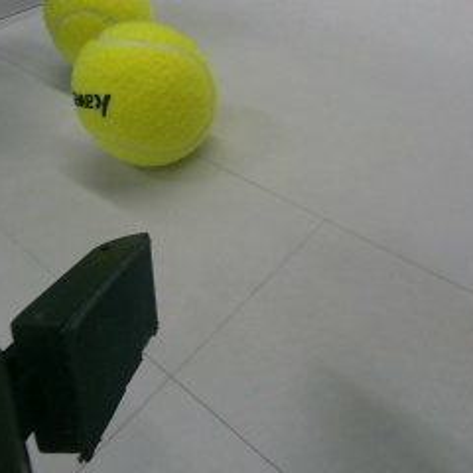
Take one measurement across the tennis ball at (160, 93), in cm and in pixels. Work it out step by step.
Physical size ≈ 6.2 cm
Edge pixels: (73, 93), (215, 93)
Size in the image = 215 - 73 = 142 px
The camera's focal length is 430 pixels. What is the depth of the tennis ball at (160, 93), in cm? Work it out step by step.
Distance = focal length × physical size / size in the image = 430 × 6.2 / 142 = 18.8 cm
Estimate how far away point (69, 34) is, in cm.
25.8
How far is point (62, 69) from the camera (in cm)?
30.5
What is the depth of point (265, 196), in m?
0.21
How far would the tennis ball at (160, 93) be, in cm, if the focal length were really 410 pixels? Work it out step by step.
Distance = focal length × physical size / size in the image = 410 × 6.2 / 142 = 17.9 cm
